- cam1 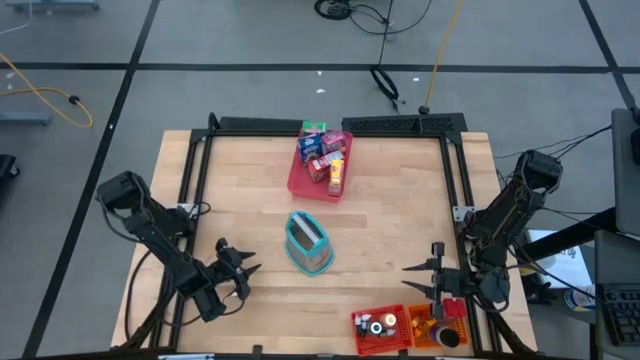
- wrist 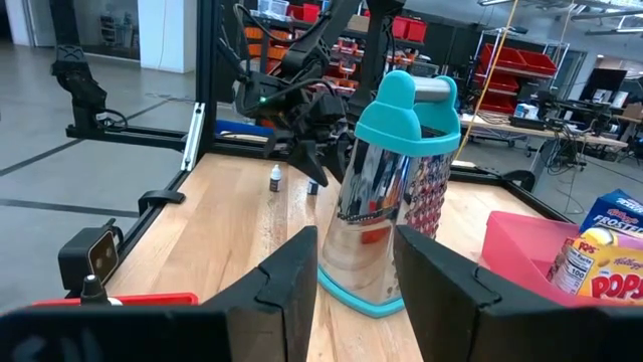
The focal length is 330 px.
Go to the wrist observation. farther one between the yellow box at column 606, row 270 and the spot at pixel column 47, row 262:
The spot at pixel column 47, row 262
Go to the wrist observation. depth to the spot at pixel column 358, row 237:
35 cm
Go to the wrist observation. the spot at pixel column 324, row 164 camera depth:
58 cm
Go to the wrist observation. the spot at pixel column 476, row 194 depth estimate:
75 cm
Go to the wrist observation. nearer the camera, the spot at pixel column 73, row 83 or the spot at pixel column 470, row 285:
The spot at pixel column 470, row 285
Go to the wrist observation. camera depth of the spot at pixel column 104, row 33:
493 cm
